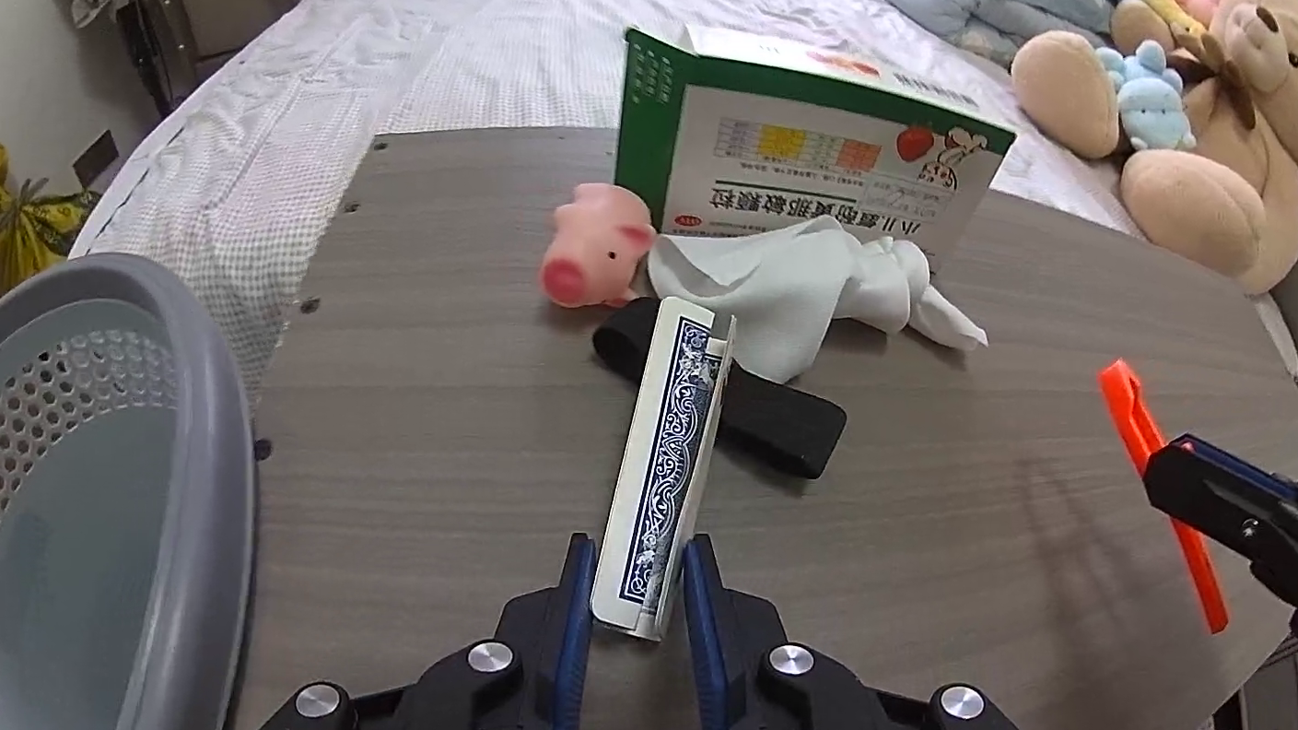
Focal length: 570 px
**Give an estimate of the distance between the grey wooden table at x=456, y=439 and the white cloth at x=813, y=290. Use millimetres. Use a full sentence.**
The direct distance between the grey wooden table and the white cloth works out to 113 mm.

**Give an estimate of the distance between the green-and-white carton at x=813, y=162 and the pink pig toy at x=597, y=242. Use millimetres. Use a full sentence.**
The direct distance between the green-and-white carton and the pink pig toy works out to 82 mm.

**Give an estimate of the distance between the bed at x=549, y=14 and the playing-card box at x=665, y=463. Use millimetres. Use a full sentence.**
The direct distance between the bed and the playing-card box works out to 692 mm.

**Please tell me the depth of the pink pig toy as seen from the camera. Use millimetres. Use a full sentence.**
The distance from the camera to the pink pig toy is 161 mm.

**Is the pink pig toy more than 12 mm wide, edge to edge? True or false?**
True

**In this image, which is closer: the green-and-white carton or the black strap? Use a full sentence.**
When the green-and-white carton and the black strap are compared by distance to the camera, the closer is the black strap.

